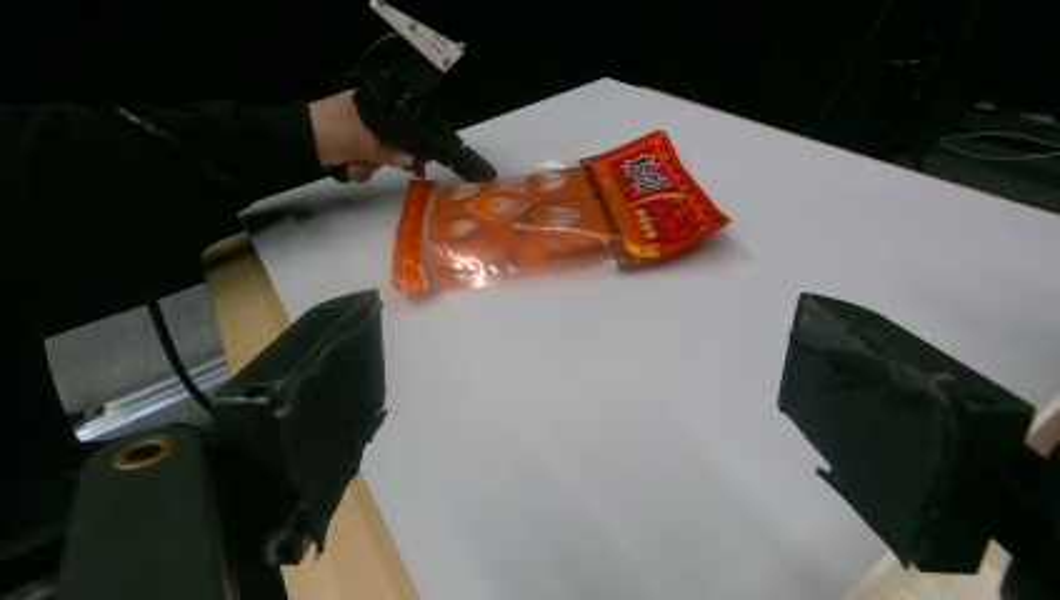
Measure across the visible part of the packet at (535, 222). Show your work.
True size ≈ 24.4 cm
Opposite edges: (397, 251), (700, 188)
Apparent size = sqrt((700 - 397)^2 + (251 - 188)^2) = 309 px
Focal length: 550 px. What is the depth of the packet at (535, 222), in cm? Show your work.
Depth = focal length * true size / apparent size = 550 * 24.4 / 309 = 43.4 cm
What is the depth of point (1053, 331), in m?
0.312
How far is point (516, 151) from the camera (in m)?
0.595
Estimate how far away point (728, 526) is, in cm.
24.9
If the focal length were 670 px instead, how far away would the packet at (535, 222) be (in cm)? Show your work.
Depth = focal length * true size / apparent size = 670 * 24.4 / 309 = 52.9 cm
